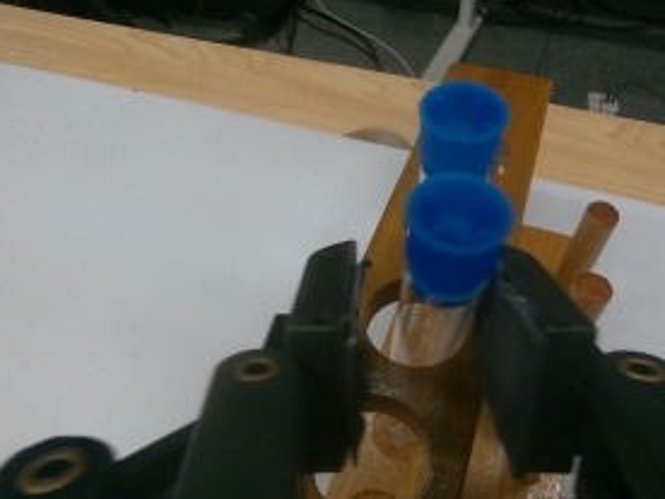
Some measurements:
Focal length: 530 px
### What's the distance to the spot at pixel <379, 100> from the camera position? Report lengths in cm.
approx. 34.9 centimetres

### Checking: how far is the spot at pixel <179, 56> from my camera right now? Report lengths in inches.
approx. 15.8 inches

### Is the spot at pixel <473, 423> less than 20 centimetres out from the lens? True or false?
true

